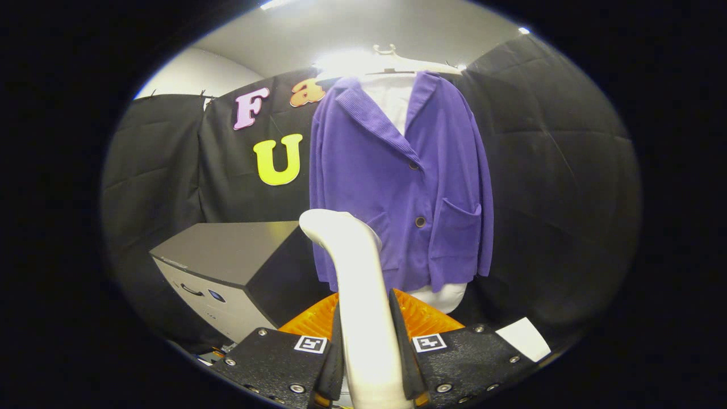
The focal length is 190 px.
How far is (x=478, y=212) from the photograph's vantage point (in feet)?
1.048

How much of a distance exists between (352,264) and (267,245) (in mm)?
300

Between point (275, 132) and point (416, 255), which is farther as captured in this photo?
point (275, 132)

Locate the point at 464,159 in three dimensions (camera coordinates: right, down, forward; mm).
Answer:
(187, -117, 313)

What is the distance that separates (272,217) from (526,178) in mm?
1267

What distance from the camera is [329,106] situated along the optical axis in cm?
33.4

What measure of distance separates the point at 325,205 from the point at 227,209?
940 millimetres

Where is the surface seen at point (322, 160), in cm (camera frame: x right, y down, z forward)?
(-9.4, -12.1, 35.9)

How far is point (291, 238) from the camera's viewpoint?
403 millimetres

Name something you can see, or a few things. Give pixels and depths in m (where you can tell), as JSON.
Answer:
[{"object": "pale hanger", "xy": [392, 57]}, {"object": "white garment", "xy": [392, 102], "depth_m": 0.323}]

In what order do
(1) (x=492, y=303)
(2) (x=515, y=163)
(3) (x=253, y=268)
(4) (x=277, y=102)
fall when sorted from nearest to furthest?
1. (3) (x=253, y=268)
2. (2) (x=515, y=163)
3. (1) (x=492, y=303)
4. (4) (x=277, y=102)

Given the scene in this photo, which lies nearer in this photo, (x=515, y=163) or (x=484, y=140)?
(x=515, y=163)

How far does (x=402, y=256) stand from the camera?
14.19 inches

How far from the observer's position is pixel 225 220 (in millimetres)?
920

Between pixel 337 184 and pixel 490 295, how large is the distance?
95.2 centimetres

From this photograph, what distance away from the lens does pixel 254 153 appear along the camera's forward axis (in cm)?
87.0

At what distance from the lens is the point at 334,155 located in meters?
0.352

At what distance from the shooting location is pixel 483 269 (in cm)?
36.8
